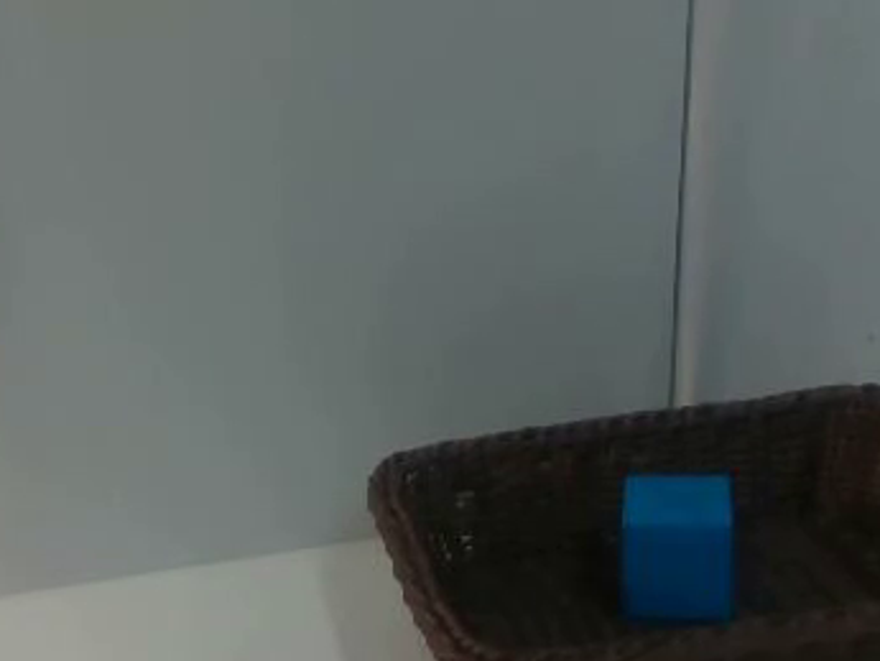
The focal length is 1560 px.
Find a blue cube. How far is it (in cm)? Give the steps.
Location: (674, 516)
Edges: (623, 548), (733, 548)
Size in the image = 733 - 623 = 110 px
Real size ~ 4.8 cm
Depth = focal length * real size / size in the image = 1560 * 4.8 / 110 = 68.1 cm
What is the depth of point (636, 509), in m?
0.718
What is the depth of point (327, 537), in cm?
82.9
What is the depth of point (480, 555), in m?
0.782
